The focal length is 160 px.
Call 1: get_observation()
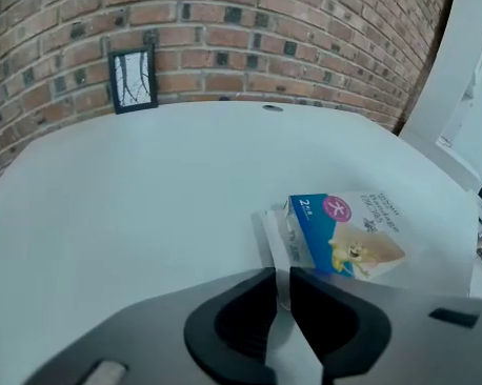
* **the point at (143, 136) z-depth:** 10 in
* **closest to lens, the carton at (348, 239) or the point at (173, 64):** The carton at (348, 239)
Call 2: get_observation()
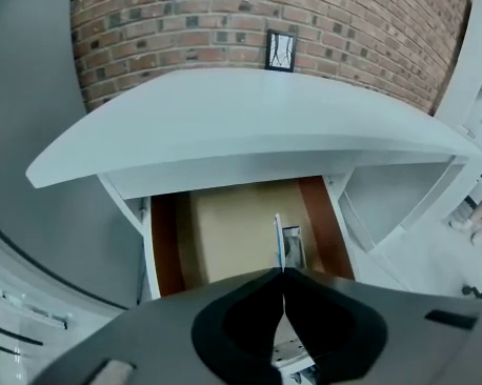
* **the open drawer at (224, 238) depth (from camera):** 12 in
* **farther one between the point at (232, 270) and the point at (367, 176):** The point at (367, 176)
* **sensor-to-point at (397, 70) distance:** 19 in
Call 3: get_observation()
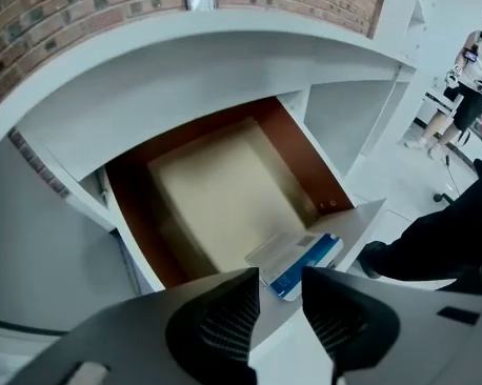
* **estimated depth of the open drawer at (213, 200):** 12 in
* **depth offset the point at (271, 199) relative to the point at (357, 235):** 6 in
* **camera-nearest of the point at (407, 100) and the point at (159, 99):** The point at (159, 99)
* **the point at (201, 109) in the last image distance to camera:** 6 in
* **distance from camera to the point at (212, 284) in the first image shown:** 4 in
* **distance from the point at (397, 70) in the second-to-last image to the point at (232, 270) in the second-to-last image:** 49 in
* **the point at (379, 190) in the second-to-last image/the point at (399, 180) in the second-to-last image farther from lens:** The point at (379, 190) in the second-to-last image
